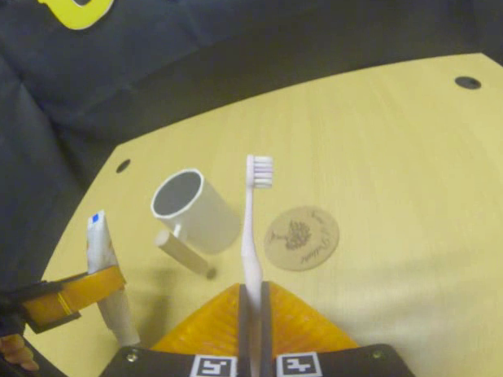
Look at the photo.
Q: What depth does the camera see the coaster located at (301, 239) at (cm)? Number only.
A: 28.9
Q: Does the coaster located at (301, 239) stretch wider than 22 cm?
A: No.
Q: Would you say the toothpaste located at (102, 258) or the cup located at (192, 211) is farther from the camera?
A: cup
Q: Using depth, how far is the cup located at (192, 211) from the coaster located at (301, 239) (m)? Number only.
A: 0.128
